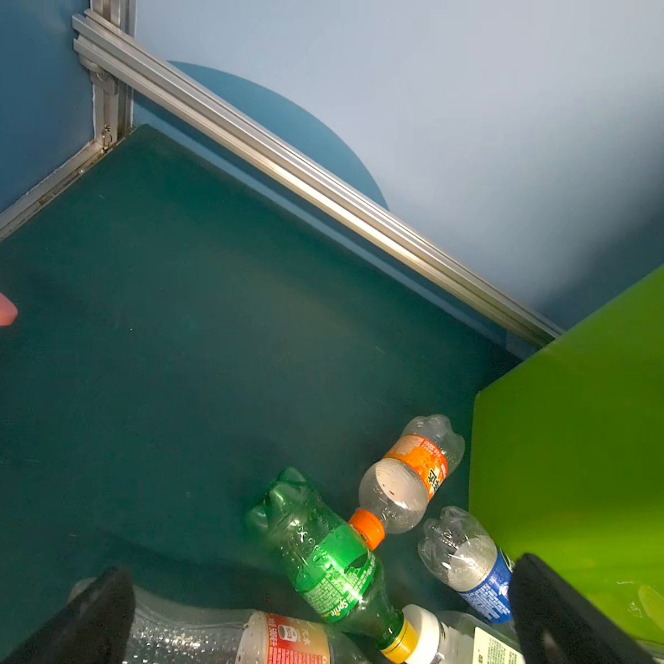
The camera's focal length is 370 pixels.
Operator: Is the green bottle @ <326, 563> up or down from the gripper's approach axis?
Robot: down
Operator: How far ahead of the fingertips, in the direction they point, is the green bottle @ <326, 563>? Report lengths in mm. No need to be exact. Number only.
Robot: 121
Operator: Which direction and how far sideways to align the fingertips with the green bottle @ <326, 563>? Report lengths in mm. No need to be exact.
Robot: 10 to the right
